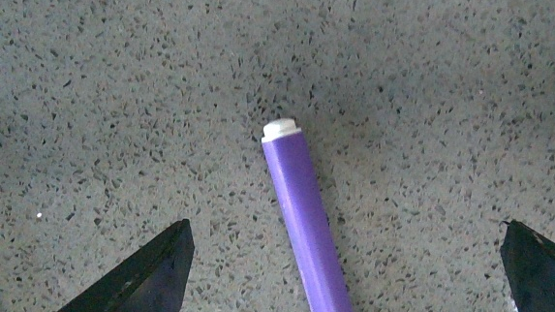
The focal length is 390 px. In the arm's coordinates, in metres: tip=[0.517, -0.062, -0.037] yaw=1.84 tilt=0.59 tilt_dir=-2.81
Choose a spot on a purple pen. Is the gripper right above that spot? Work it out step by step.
Purple pen: at (285, 144)
Going straight down, the gripper lands at: (335, 218)
Error right in the image ≈ -0.019 m
Error up in the image ≈ 0.026 m
Image right, in the arm's axes = (cos(yaw), sin(yaw)) = (cos(1.84), sin(1.84)) = (-0.266, 0.964)
Image up, in the arm's axes = (-sin(yaw), cos(yaw)) = (-0.964, -0.266)
Move = error right × image right + error up × image up = -0.019 × (-0.266, 0.964) + 0.026 × (-0.964, -0.266) = (-0.020, -0.025) m
Target = tip + move = (0.517, -0.062) + (-0.020, -0.025) = (0.497, -0.087) m
Distance to move = √((-0.020)² + (-0.025)²) = 0.032 m
Lined up (within 0.02 m)? 0.032 ≥ 0.02, so no
